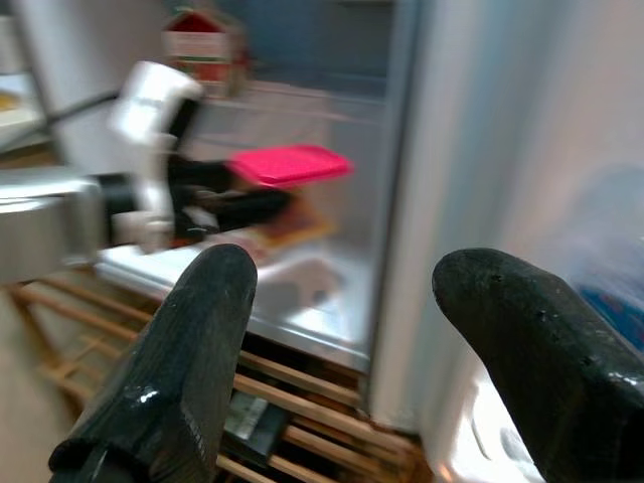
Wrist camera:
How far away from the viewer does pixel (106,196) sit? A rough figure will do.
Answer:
About 23 centimeters.
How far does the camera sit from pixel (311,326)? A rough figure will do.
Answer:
About 40 centimeters.
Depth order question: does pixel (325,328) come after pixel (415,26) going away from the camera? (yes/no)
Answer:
Yes.
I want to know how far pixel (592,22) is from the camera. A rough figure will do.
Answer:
About 13 centimeters.
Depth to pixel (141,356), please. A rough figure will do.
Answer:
About 6 centimeters.
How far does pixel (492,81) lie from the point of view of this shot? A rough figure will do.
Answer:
About 18 centimeters.
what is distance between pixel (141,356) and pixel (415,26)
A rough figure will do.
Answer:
About 20 centimeters.
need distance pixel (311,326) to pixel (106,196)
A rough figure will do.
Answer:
About 23 centimeters.
